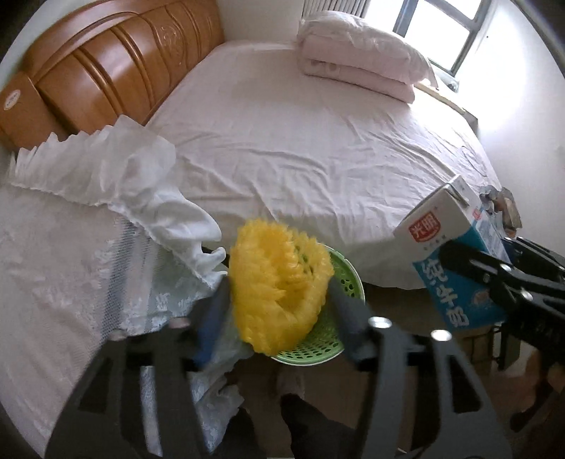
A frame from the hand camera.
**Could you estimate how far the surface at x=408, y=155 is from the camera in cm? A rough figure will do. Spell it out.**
seventy centimetres

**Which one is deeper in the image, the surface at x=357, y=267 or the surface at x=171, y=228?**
the surface at x=357, y=267

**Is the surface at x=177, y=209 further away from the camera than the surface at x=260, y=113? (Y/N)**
N

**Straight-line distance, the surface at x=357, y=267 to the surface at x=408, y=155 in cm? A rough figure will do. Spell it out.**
fifty centimetres

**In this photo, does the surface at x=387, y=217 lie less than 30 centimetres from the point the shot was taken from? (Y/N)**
N

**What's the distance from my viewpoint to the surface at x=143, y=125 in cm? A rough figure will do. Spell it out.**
sixty-three centimetres

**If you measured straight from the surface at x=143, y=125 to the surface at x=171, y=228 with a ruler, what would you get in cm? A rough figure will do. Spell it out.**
sixty-nine centimetres

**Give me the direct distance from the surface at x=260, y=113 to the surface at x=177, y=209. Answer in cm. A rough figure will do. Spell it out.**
sixty-two centimetres

